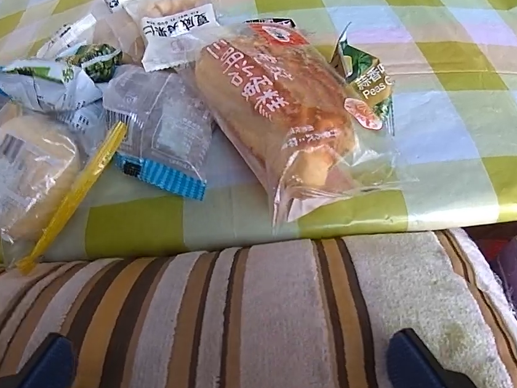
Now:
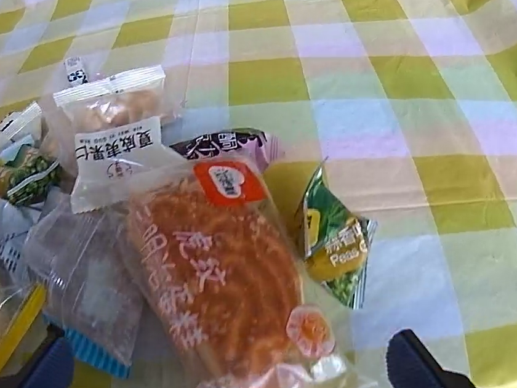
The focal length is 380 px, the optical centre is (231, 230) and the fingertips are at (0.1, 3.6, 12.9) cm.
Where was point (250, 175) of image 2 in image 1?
[294, 32]
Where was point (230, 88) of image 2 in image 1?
[256, 3]
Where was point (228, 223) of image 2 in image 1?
[284, 54]
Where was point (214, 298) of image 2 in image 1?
[286, 88]
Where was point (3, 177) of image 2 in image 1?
[72, 59]
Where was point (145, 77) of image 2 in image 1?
out of view
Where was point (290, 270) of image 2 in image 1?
[337, 83]
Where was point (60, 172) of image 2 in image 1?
[122, 58]
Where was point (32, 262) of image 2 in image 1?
[113, 106]
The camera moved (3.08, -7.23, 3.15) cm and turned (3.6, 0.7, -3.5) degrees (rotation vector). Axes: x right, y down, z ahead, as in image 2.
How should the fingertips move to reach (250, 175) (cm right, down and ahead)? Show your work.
In image 1: (294, 32)
Lens distortion: too large to triangulate
Estimated depth ≈ 16.6 cm
Right of the camera = (x − centre x) × depth ÷ focal length = (250 − 231) × 16.6 ÷ 380 = 0.8 cm
Down from the camera = (y − centre y) × depth ÷ focal length = (175 − 230) × 16.6 ÷ 380 = -2.4 cm
Offset = (right, down, depth) − fingertips = (0.8, -2.4, 16.6) − (0.1, 3.6, 12.9) = (0.7, -6.0, 3.7) cm
Would the fingertips close on that exact spot? no
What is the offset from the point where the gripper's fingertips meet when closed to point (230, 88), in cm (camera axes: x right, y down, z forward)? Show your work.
In image 1: (256, 3)
Lens distortion: too large to triangulate
Estimated depth ≈ 26.7 cm
Right of the camera ≈ 0.0 cm
Down from the camera ≈ -10.4 cm
Offset = (right, down, depth) − fingertips = (0.0, -10.4, 26.7) − (0.1, 3.6, 12.9) = (-0.1, -14.0, 13.8) cm
Would the fingertips close on that exact spot? no
